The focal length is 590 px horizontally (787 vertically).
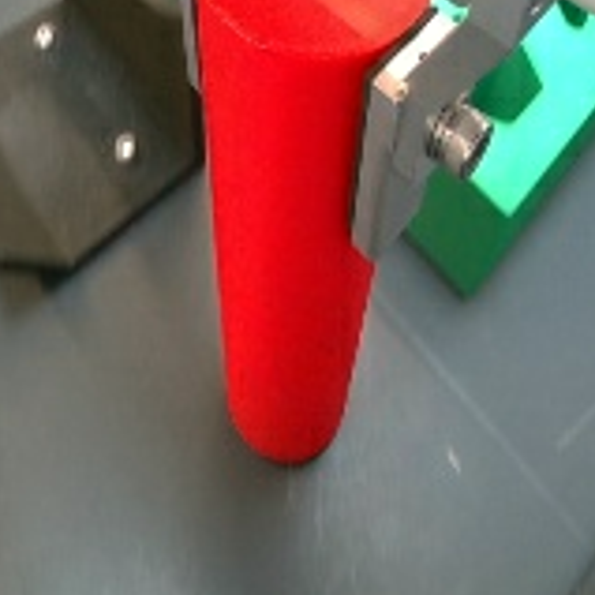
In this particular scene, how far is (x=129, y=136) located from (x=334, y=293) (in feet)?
0.49

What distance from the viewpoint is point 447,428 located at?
0.803ft

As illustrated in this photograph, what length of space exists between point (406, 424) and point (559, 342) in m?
0.08

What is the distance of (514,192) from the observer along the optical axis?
232 mm

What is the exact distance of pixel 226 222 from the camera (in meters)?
0.15

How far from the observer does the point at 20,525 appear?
0.21 m

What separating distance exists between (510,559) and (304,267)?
0.14 m

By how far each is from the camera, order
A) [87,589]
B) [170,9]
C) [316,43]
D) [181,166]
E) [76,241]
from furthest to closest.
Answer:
[181,166] > [76,241] > [170,9] > [87,589] > [316,43]

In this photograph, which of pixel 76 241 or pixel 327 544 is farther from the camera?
pixel 76 241

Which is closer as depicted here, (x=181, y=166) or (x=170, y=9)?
(x=170, y=9)

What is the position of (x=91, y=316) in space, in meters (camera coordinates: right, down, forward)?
(-0.089, 0.006, 0.248)

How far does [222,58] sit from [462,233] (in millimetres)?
159

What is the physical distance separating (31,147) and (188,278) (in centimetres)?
9.3

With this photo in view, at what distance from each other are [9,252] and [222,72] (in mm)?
142

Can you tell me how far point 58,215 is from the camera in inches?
10.15

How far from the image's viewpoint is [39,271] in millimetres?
254

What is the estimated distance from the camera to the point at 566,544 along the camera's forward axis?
9.11 inches

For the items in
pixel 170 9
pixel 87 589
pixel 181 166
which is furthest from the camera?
pixel 181 166

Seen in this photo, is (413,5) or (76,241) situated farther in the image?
(76,241)

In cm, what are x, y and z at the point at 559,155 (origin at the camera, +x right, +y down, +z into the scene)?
(11.0, -4.5, 24.6)

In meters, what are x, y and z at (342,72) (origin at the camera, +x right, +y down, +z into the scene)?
(0.009, -0.033, 0.112)

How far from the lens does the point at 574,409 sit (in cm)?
25.3

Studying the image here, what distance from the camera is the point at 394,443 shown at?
24.0cm
